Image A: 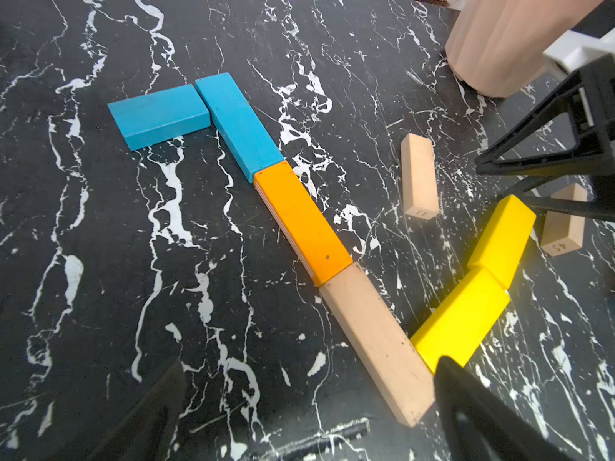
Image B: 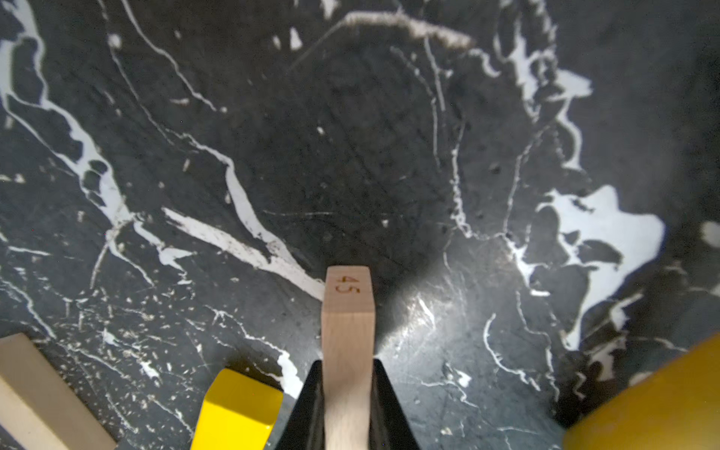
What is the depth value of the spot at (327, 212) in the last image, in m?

Looks like 0.085 m.

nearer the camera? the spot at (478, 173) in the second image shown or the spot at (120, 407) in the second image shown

The closer one is the spot at (478, 173) in the second image shown.

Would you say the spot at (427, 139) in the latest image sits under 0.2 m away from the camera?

Yes

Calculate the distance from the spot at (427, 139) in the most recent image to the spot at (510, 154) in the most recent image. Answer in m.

It's about 0.024 m.

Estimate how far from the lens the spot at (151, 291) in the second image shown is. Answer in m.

About 0.104 m.

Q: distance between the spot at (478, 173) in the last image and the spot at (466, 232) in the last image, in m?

Roughly 0.018 m.

